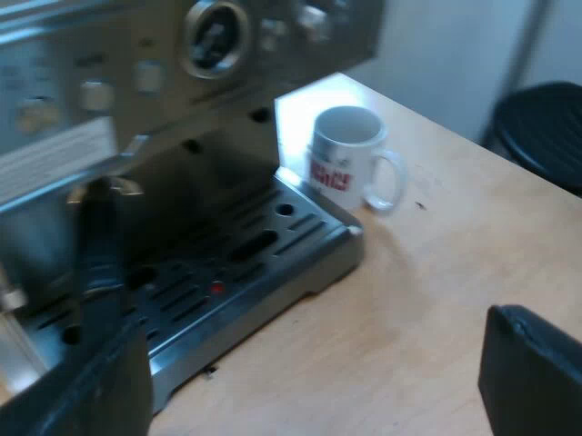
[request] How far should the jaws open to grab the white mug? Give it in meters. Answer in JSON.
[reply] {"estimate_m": 0.101}
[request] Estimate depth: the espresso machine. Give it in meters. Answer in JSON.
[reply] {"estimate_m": 0.471}
